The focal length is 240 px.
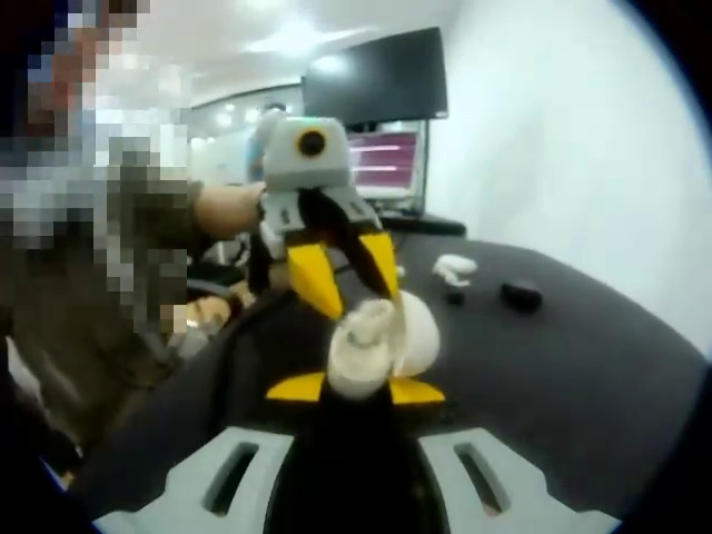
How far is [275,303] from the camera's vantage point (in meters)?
0.215

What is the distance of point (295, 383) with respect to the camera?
92 millimetres

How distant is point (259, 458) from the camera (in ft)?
0.148

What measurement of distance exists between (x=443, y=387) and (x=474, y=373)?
0.028 metres

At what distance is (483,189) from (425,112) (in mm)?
686

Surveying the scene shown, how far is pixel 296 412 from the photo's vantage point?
71 mm

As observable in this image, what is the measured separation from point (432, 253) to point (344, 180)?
0.317m

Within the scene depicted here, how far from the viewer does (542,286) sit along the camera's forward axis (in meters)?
0.298

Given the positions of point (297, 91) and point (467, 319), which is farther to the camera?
point (297, 91)

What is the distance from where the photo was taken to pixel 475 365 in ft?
0.446

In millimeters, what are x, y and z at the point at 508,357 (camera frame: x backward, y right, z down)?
(-140, 112, 66)

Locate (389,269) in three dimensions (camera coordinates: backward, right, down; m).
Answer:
(-0.139, 0.019, 0.001)

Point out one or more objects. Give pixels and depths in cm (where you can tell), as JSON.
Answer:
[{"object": "white charging case", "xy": [362, 358], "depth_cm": 9.8}, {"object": "black table", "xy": [579, 367]}]

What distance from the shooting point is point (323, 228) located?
20.4cm

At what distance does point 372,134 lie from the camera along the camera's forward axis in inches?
30.98

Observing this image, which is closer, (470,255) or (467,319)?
(467,319)

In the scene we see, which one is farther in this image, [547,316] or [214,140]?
[214,140]

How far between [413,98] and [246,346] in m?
0.772
